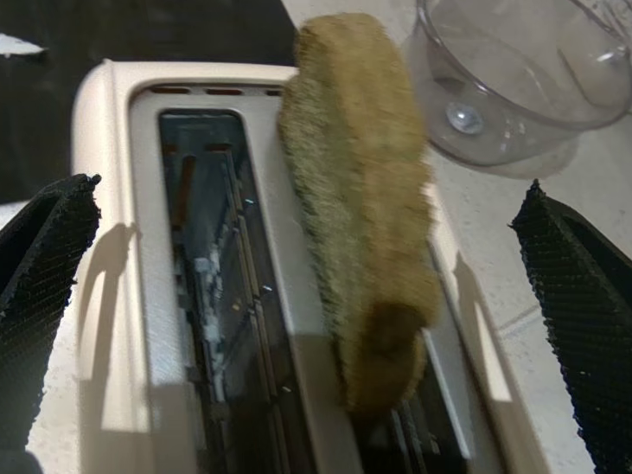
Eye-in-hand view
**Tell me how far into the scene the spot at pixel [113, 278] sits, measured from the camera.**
5.7 inches.

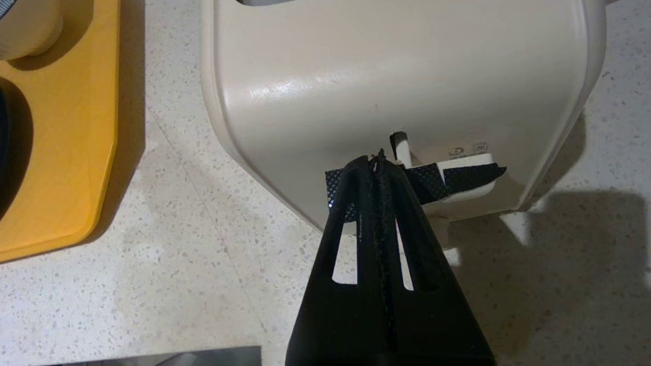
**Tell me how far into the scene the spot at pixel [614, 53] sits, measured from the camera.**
10.1 inches.

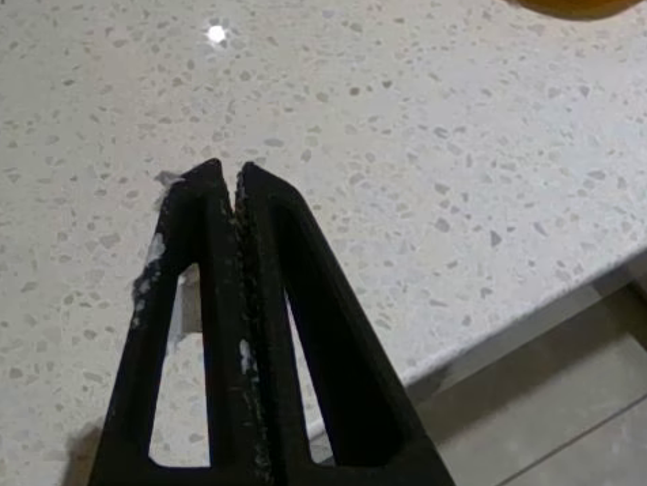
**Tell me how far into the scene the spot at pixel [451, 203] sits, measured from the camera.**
10.9 inches.

